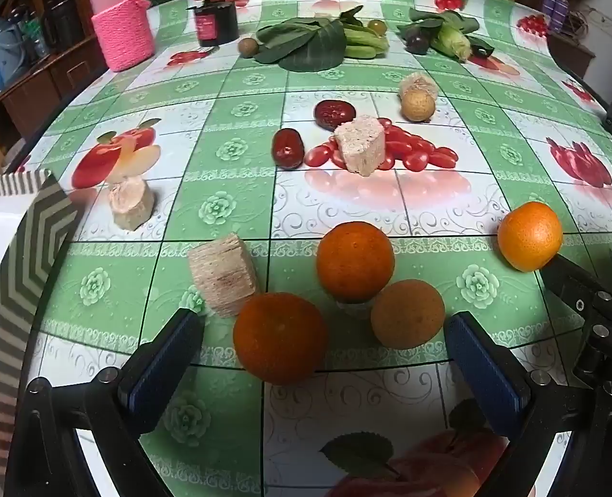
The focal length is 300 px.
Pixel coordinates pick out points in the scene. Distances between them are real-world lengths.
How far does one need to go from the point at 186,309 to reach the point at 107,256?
7.2cm

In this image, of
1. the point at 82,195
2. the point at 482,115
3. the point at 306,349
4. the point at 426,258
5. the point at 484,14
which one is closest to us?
the point at 306,349

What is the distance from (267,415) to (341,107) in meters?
0.169

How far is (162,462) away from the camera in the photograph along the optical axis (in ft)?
0.273

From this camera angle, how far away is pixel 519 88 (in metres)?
0.236

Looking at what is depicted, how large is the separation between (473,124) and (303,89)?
0.139m

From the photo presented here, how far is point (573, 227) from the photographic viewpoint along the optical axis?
133 millimetres

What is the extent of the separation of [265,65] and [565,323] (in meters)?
0.311

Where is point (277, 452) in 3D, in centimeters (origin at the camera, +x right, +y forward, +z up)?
(-1.1, 8.7, -7.3)

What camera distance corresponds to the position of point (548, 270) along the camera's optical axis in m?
0.111

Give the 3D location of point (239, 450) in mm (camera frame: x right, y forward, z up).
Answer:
(-25, 88, -74)

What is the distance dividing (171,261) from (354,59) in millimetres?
256

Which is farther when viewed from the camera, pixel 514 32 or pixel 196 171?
pixel 514 32

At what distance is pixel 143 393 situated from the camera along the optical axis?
0.222ft

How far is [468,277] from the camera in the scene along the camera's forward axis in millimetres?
123

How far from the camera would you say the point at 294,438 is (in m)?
0.090

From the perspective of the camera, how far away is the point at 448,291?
11.9cm

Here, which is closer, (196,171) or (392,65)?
(196,171)

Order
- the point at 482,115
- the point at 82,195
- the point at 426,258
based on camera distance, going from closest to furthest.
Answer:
1. the point at 426,258
2. the point at 82,195
3. the point at 482,115

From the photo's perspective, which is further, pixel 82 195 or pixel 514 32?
pixel 514 32

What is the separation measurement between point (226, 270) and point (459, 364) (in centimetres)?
9.1

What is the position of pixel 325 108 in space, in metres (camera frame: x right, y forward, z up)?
(0.012, 0.171, 0.088)

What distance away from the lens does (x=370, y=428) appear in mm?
91
